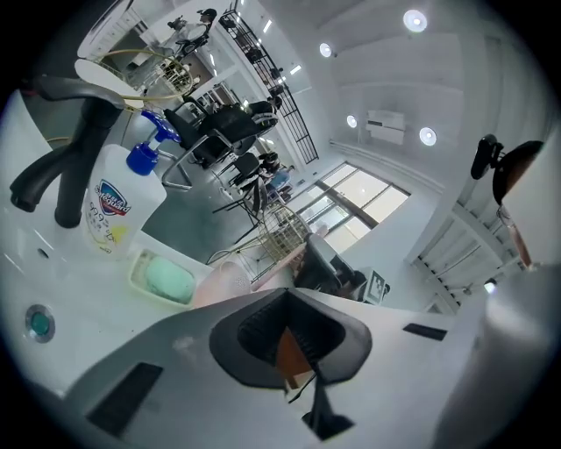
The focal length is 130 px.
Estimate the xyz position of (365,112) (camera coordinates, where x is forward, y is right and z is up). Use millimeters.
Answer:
(3494, 2981, 4057)

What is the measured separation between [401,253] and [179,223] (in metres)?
4.078

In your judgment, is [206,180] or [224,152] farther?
[206,180]

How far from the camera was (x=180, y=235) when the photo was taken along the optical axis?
0.819m

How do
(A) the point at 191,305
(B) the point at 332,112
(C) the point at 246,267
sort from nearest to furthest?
1. (A) the point at 191,305
2. (C) the point at 246,267
3. (B) the point at 332,112

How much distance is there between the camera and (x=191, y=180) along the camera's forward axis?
136.6cm

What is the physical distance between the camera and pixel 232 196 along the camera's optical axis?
2.301 metres

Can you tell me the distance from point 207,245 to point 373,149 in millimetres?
6067

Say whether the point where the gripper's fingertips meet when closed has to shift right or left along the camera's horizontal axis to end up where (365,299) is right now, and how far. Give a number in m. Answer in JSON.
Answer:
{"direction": "right", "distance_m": 0.129}

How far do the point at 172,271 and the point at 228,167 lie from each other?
266.4 centimetres

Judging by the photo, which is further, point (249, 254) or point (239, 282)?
point (249, 254)

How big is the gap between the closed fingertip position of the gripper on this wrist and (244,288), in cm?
14.9

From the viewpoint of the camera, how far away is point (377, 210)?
374.1 centimetres

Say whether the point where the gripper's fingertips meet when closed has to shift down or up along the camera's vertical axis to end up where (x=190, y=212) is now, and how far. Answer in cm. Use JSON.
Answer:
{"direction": "up", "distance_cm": 16.0}

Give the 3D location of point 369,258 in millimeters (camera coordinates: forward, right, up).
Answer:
(2877, 2129, -835)

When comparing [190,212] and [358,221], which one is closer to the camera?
[190,212]

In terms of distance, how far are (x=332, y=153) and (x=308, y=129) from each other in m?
1.696

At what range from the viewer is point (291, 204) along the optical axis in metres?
5.677

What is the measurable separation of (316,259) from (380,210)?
15.263 ft

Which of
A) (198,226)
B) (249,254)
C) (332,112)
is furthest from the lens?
(332,112)

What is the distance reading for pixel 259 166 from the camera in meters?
2.379

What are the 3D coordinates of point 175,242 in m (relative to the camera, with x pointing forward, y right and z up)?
(0.752, -0.723, -0.123)

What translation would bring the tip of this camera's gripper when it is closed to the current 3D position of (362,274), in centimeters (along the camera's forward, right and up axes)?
(9.8, 13.4, -3.5)

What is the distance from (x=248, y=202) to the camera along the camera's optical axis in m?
1.454

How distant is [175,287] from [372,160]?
607.4 centimetres

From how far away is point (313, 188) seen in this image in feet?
18.699

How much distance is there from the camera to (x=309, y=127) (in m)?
5.005
